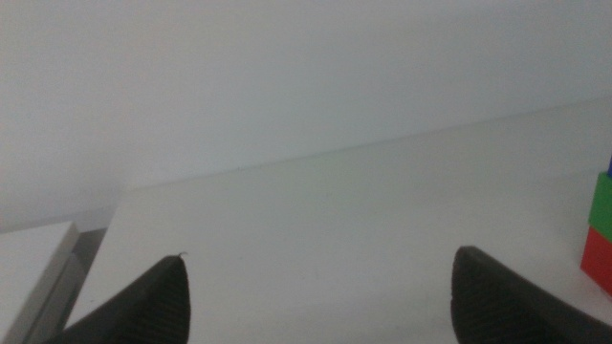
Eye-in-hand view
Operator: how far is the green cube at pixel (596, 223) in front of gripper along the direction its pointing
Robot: Roughly 0.204 m.
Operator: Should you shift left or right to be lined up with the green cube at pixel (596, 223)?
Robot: Right.
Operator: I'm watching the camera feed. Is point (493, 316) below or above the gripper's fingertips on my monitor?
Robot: Below.
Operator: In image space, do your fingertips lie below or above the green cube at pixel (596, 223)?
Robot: Below.
